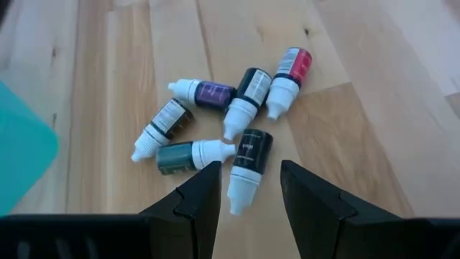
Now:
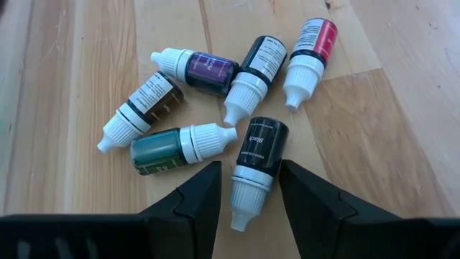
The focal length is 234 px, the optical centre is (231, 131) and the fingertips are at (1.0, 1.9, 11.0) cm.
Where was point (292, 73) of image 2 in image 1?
[273, 92]
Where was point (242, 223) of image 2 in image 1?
[238, 209]
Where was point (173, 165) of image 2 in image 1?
[186, 170]
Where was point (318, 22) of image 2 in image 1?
[295, 51]
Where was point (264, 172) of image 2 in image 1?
[254, 171]
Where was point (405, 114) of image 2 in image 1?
[369, 120]
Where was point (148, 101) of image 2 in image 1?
[167, 122]
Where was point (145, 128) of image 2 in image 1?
[165, 142]
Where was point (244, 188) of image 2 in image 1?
[239, 183]
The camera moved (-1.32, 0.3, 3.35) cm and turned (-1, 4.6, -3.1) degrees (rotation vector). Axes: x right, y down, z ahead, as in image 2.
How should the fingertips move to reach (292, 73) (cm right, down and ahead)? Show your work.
Same point in image 1: (273, 92)
Lens distortion: small
Without the rotation = (273, 92) rotated by (1, -4.6, 3.1) degrees = (256, 90)
Disparity in x = 256 - 292 = -36 px
Pixels from centre = 256 - 231 = 25 px
Depth = (focal length · move right - pixels from centre · move ahead) / disparity = (234 · (-1.32) - 25 · 3.35) / (-36) = (-308.88 - 83.75) / (-36) = -392.63 / (-36) = 10.9 cm
Right of the camera = (x - centre x) · depth / focal length = (292 - 231) · 10.9 / 234 = 2.8 cm
Down from the camera = (y - centre y) · depth / focal length = (73 - 131) · 10.9 / 234 = -2.7 cm
From the fingertips = (right, down, depth) - fingertips = (2.8, -2.7, 10.9) - (1.0, 1.9, 11.0) = (1.8, -4.6, -0.1) cm
Would closing now pinch that exact spot? no
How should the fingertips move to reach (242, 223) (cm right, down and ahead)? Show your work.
Same point in image 1: (238, 209)
Lens distortion: small
Without the rotation = (238, 209) rotated by (1, -4.6, 3.1) degrees = (215, 204)
Disparity in x = 215 - 242 = -27 px
Pixels from centre = 215 - 231 = -16 px
Depth = (focal length · move right - pixels from centre · move ahead) / disparity = (234 · (-1.32) - (-16) · 3.35) / (-27) = (-308.88 - (-53.6)) / (-27) = -255.28 / (-27) = 9.5 cm
Right of the camera = (x - centre x) · depth / focal length = (242 - 231) · 9.5 / 234 = 0.4 cm
Down from the camera = (y - centre y) · depth / focal length = (223 - 131) · 9.5 / 234 = 3.7 cm
From the fingertips = (right, down, depth) - fingertips = (0.4, 3.7, 9.5) - (1.0, 1.9, 11.0) = (-0.6, 1.8, -1.5) cm
Would closing now pinch that exact spot? maybe
